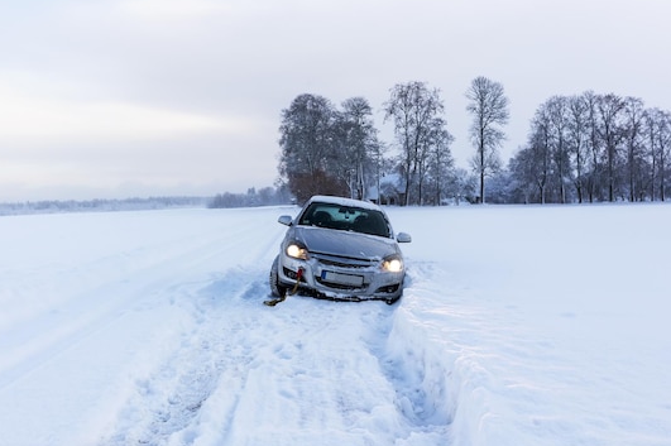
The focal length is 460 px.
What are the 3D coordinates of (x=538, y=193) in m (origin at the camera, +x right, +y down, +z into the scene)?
(28.91, -4.13, 64.29)

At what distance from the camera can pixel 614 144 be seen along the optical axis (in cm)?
4882

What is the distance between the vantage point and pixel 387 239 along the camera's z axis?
815 centimetres

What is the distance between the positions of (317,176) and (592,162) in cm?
3092

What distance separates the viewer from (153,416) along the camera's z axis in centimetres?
352

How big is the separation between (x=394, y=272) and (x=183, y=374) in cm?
380

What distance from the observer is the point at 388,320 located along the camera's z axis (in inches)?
248

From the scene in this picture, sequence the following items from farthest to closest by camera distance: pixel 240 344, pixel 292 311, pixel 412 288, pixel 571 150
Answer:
1. pixel 571 150
2. pixel 412 288
3. pixel 292 311
4. pixel 240 344

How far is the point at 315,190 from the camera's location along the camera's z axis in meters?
45.4

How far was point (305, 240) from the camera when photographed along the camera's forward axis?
7237 millimetres

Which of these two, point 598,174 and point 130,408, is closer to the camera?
point 130,408

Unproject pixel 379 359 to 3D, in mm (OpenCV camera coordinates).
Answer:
(477, 1465, 4867)

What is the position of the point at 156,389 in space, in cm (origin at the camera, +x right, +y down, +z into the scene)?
(-156, 145, 399)

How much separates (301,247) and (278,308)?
101 cm

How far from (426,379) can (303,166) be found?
48.2 metres

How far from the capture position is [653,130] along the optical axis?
171 feet

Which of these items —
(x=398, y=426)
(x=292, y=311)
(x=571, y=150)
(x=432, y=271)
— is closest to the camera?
(x=398, y=426)

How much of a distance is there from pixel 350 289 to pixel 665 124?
60.2 meters

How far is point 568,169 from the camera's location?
51.2 m

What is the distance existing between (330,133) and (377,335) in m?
46.5

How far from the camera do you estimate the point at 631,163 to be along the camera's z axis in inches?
1953

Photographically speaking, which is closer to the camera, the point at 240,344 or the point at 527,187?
the point at 240,344

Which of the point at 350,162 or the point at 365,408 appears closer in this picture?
the point at 365,408
